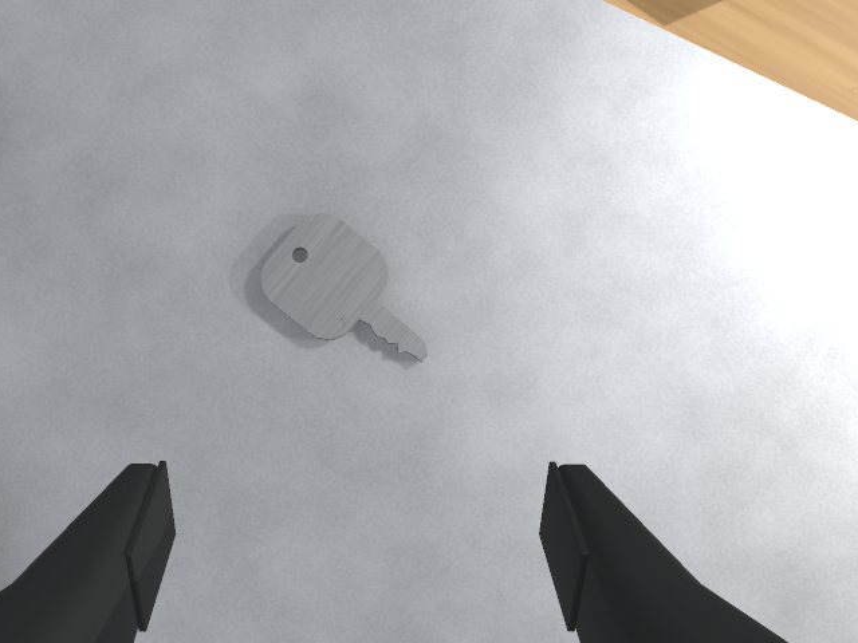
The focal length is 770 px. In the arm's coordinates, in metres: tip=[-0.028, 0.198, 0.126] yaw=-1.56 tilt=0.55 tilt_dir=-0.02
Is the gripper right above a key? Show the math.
Key: pixel (334, 284)
Where the gripper would land: (353, 457)
Offset right in the picture ≈ -0.005 m
Offset up in the picture ≈ 0.044 m
Picture right, in the arm's axes = (cos(yaw), sin(yaw)) = (cos(-1.56), sin(-1.56)) = (0.011, -1.000)
Picture up, in the arm's axes = (-sin(yaw), cos(yaw)) = (1.000, 0.011)
Move = offset right × picture right + offset up × picture up = -0.005 × (0.011, -1.000) + 0.044 × (1.000, 0.011) = (0.044, 0.005) m
Target = tip + move = (-0.028, 0.198) + (0.044, 0.005) = (0.016, 0.203) m
Distance to move = √(0.044² + 0.005²) = 0.044 m
Lined up (within 0.02 m)? 0.044 ≥ 0.02, so no
